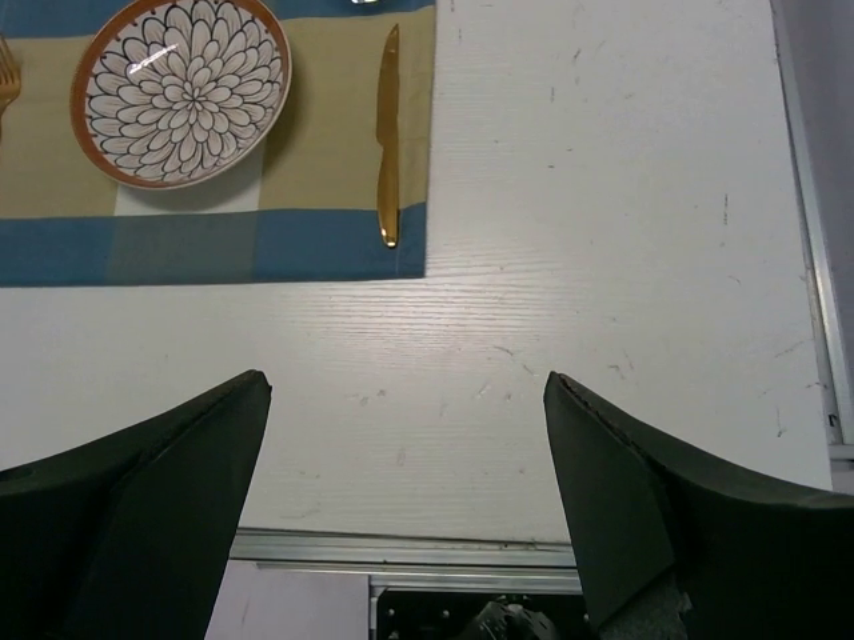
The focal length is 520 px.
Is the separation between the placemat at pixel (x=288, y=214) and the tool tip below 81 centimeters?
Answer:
Yes
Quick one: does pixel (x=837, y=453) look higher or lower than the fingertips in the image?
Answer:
Lower
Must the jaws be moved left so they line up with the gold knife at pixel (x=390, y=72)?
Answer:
Yes
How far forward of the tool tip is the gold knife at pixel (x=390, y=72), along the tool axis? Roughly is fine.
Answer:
0.39 meters
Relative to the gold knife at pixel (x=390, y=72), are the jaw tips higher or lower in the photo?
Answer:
Lower
